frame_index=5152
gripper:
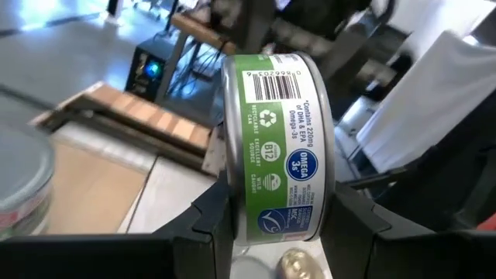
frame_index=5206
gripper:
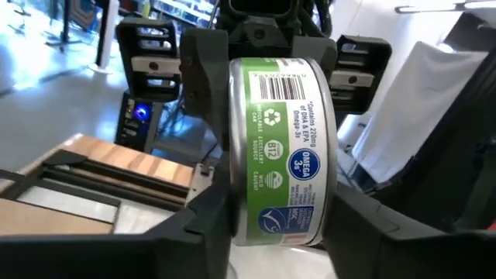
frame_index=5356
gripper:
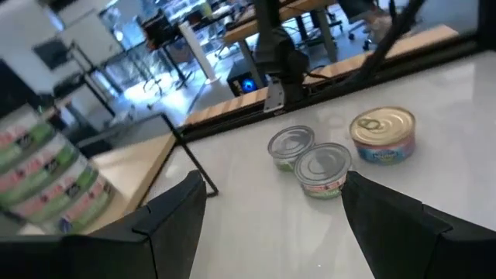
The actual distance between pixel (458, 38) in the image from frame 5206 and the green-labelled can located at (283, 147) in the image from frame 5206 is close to 4.711 meters.
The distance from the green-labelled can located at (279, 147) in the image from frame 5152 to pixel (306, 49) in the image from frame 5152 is 0.170 meters.
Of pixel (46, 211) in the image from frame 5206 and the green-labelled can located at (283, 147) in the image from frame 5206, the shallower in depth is the green-labelled can located at (283, 147) in the image from frame 5206.
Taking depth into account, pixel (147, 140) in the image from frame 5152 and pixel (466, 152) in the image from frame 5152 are 0.659 meters apart.
